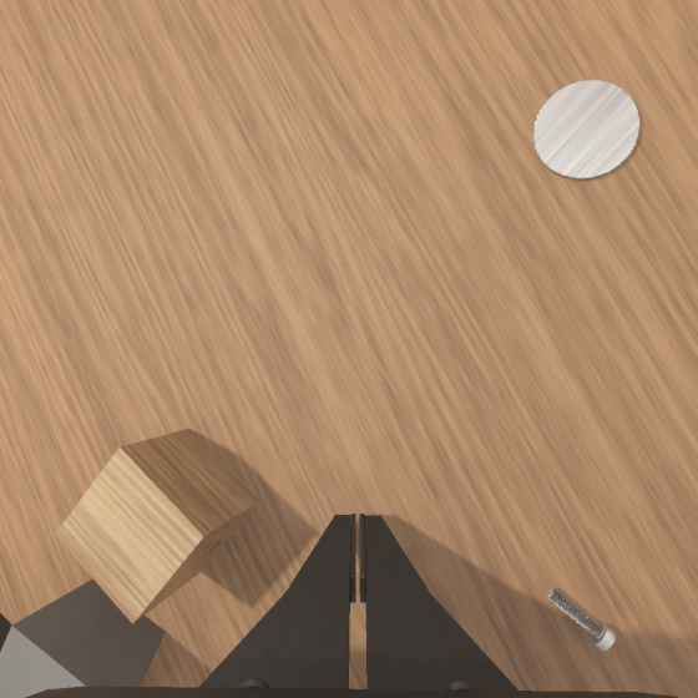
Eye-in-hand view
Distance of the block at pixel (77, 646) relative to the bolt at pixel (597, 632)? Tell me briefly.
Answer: They're about 143 mm apart.
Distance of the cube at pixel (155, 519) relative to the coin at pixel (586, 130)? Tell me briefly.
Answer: They're about 149 mm apart.
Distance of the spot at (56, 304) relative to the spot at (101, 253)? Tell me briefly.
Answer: They're about 25 mm apart.
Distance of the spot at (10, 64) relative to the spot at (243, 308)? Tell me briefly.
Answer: They're about 128 mm apart.
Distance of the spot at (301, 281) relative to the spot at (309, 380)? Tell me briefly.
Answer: They're about 30 mm apart.
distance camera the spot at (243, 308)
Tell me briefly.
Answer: Roughly 162 mm from the viewpoint.
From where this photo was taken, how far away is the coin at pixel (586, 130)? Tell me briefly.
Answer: It's roughly 134 mm from the lens.
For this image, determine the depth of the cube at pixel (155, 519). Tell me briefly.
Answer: Roughly 134 mm.
